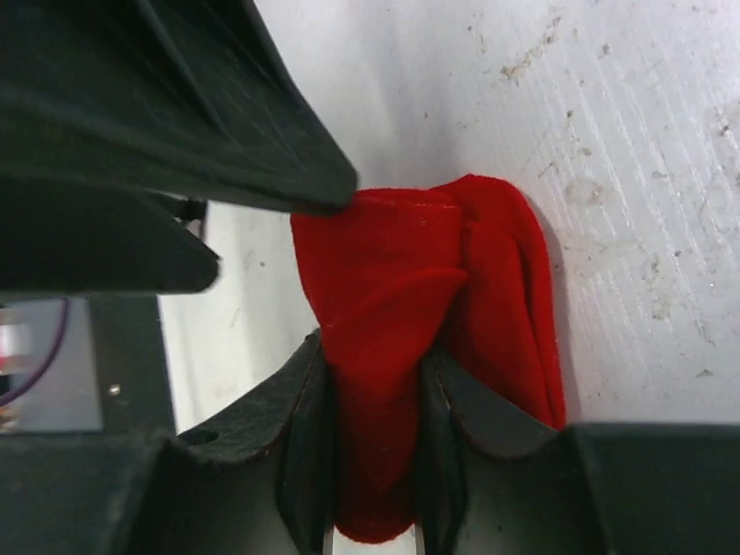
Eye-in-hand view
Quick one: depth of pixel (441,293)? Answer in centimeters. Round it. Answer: Somewhere near 12 cm.
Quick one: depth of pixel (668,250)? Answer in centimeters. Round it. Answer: Somewhere near 10 cm.
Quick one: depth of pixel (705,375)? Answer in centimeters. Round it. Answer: Somewhere near 10 cm.
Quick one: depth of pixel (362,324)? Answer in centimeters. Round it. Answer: Somewhere near 11 cm.
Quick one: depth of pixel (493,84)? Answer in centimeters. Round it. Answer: Somewhere near 13 cm.
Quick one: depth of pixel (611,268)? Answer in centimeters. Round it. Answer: Somewhere near 11 cm.
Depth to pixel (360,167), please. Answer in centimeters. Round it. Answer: Around 17 cm.
